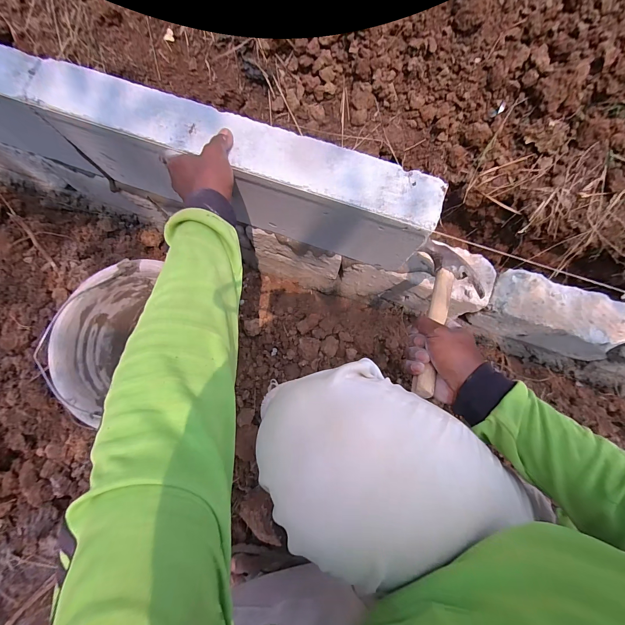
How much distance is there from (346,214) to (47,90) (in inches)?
18.38

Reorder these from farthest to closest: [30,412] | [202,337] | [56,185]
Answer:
[56,185], [30,412], [202,337]

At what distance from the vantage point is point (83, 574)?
161mm

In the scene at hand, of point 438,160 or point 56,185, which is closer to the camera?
point 438,160

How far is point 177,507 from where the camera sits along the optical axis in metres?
0.181

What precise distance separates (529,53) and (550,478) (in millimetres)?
628

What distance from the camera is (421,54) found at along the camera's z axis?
0.520m

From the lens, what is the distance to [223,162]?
14.43 inches

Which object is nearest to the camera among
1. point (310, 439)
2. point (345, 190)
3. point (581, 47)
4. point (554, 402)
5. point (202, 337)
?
point (310, 439)

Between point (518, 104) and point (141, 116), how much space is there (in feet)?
1.997

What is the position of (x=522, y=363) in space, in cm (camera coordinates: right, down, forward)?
(49.2, 11.8, 70.9)

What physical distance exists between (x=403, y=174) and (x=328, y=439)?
35.2 cm

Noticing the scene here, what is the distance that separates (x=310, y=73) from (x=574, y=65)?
42.4cm

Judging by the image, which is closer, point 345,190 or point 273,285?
point 345,190

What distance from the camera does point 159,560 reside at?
6.37 inches

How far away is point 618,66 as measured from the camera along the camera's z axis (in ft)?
1.538

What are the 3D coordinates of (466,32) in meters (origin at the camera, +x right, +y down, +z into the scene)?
(0.259, -0.470, 0.508)

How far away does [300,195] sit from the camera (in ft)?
1.388

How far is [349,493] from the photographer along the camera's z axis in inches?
7.75

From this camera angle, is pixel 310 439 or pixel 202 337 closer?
pixel 310 439

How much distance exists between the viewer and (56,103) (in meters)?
0.433

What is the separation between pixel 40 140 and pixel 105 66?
0.205m

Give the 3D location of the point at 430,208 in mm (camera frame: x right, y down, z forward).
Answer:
(153, -135, 394)
